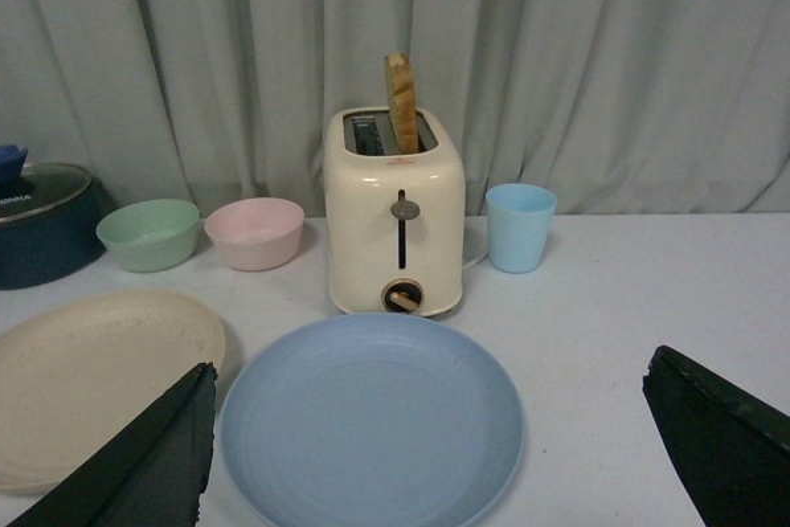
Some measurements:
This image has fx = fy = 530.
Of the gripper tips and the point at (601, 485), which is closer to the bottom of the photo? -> The point at (601, 485) is nearer the bottom of the photo than the gripper tips.
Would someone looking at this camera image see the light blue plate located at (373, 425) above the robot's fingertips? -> No.
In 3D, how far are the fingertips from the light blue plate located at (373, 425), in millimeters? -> The fingertips are 331 mm from the light blue plate.
